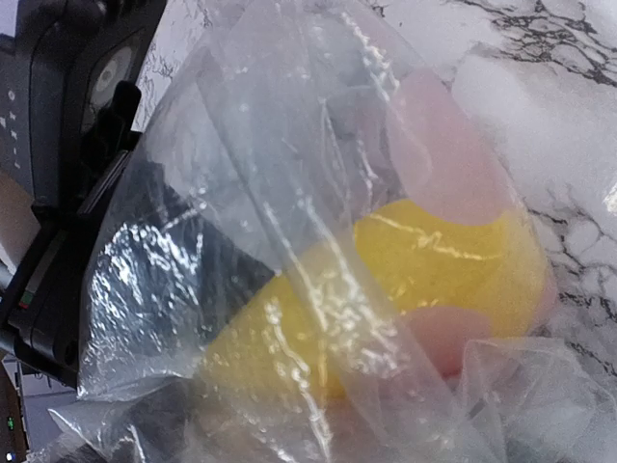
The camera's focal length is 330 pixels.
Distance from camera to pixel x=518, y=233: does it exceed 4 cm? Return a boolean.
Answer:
true
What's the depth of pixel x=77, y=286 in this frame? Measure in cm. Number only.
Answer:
9
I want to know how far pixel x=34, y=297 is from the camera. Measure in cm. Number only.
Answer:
8
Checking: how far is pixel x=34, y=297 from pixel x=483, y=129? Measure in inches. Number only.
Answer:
6
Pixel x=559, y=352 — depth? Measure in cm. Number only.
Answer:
8
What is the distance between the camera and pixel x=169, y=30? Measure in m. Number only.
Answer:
0.37
